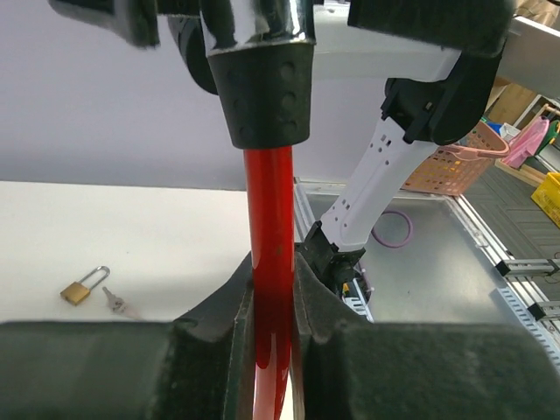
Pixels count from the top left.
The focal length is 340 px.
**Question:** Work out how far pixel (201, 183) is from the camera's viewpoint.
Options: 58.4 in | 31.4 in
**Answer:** 31.4 in

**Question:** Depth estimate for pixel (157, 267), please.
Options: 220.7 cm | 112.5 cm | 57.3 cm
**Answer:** 57.3 cm

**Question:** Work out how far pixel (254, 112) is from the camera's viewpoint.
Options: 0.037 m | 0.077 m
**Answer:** 0.077 m

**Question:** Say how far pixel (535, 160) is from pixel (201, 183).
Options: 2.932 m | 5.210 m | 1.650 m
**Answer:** 2.932 m

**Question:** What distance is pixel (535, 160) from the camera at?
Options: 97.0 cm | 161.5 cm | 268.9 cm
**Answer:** 268.9 cm

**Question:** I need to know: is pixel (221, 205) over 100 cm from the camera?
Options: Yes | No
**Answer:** No

